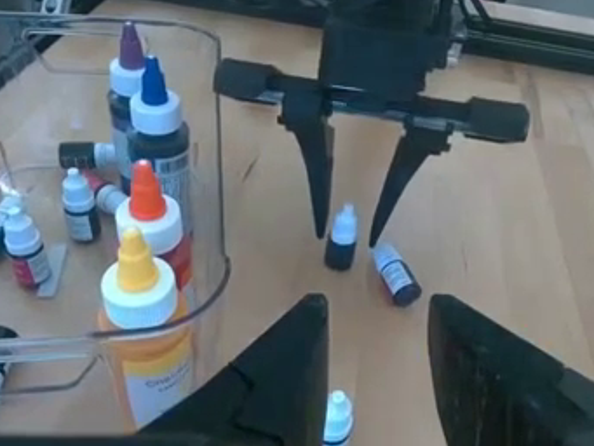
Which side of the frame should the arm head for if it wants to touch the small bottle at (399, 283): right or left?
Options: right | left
right
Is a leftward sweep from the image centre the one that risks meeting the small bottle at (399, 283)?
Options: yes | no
no
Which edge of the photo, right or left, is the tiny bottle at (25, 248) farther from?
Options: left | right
right
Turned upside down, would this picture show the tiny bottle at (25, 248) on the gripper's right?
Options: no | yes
yes
